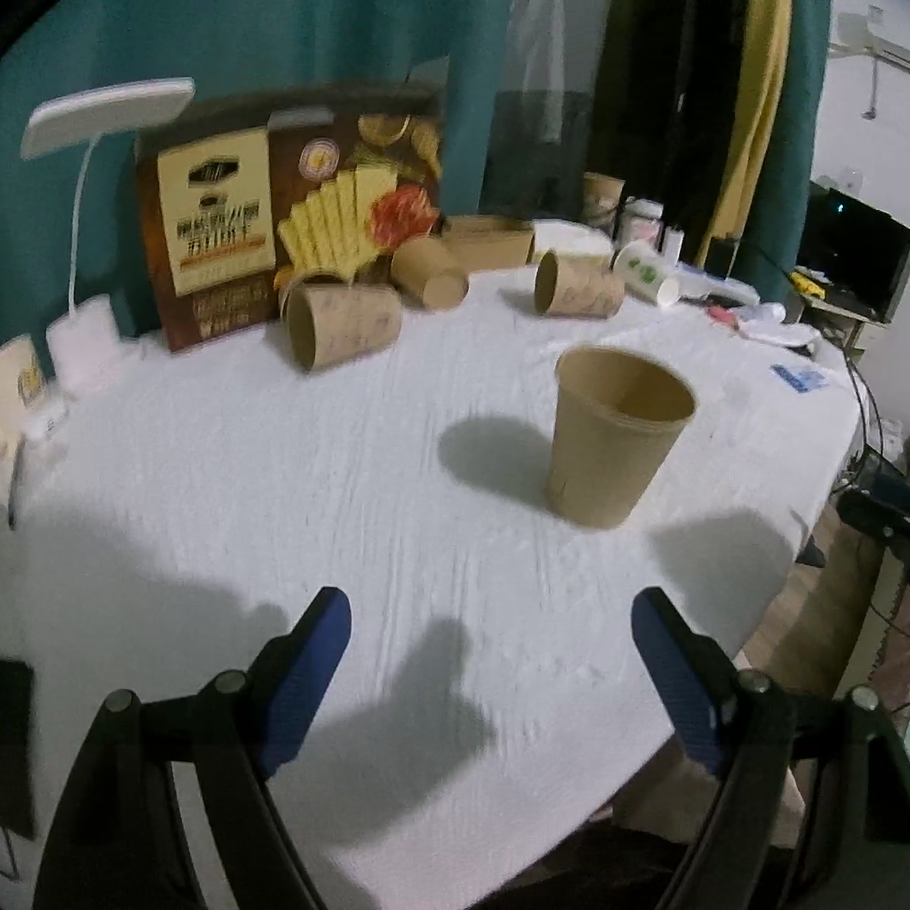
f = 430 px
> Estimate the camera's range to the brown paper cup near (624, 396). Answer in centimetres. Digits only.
23.8
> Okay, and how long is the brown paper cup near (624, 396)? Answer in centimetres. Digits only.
9.8
